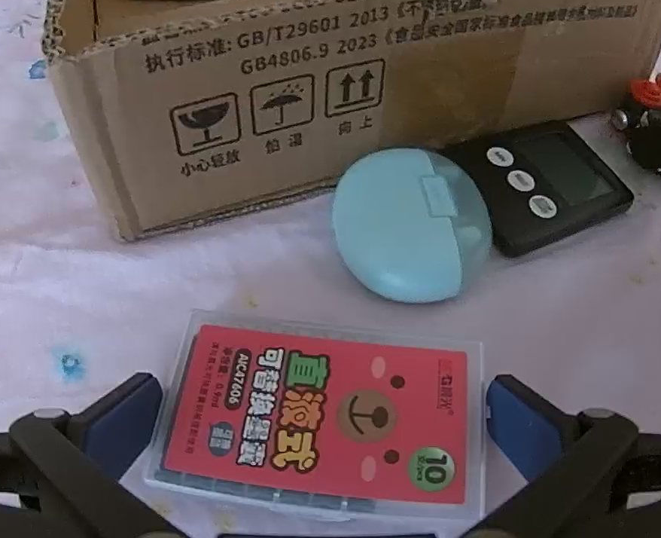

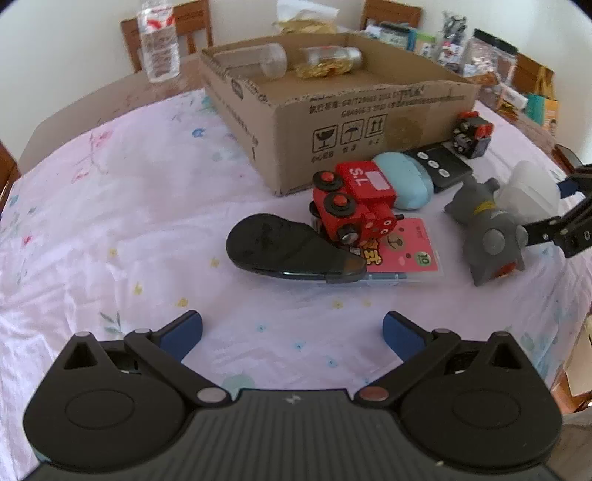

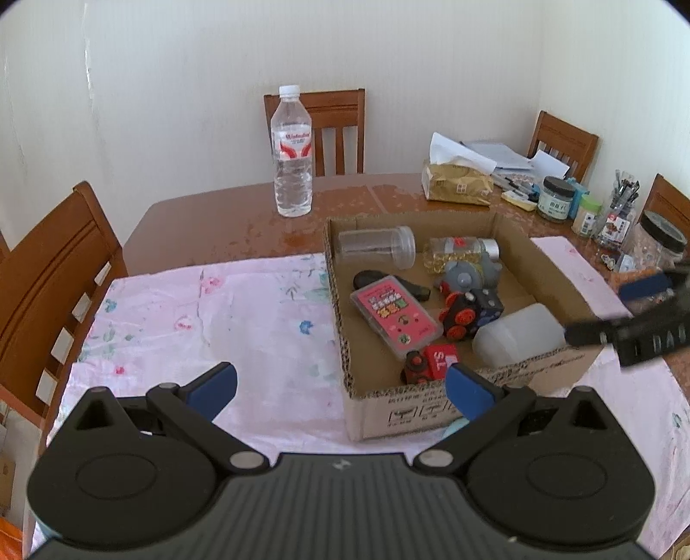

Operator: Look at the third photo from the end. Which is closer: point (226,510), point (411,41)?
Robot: Point (226,510).
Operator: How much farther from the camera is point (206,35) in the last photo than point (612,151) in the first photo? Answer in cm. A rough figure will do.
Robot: 62 cm.
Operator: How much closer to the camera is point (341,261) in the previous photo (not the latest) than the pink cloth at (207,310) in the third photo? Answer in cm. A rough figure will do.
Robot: 21 cm.
